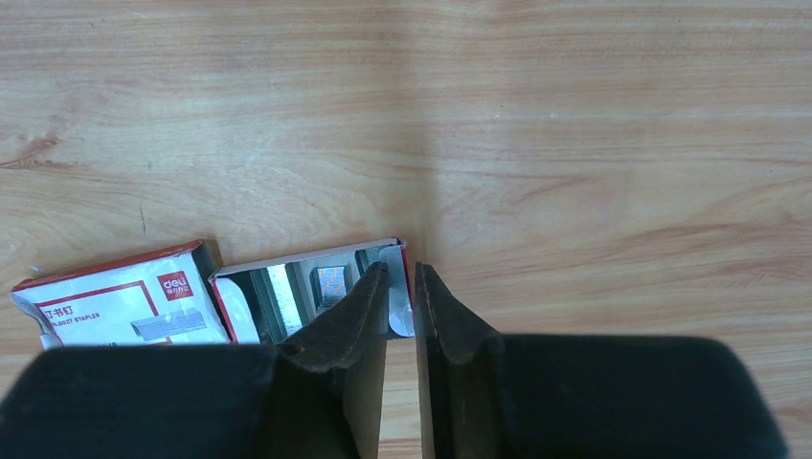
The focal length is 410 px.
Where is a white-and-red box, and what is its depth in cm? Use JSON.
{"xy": [130, 301], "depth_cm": 14.4}
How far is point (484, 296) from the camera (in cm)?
16.1
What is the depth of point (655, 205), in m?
0.151
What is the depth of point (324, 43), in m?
0.129
